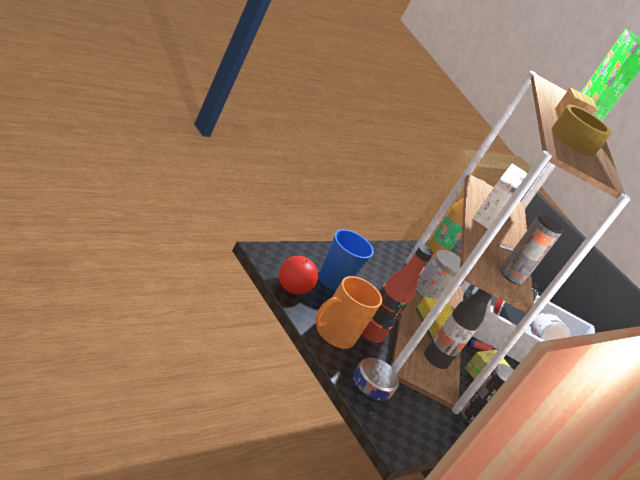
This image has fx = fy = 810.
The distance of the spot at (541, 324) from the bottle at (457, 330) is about 0.4 m.
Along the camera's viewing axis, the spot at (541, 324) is 1.9 m out.
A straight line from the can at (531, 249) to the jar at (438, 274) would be 0.4 m long.
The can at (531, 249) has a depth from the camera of 1.5 m.
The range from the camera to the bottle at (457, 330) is 1.6 m.
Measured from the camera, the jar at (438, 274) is 1.8 m away.
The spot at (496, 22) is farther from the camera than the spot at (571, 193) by 0.8 m.
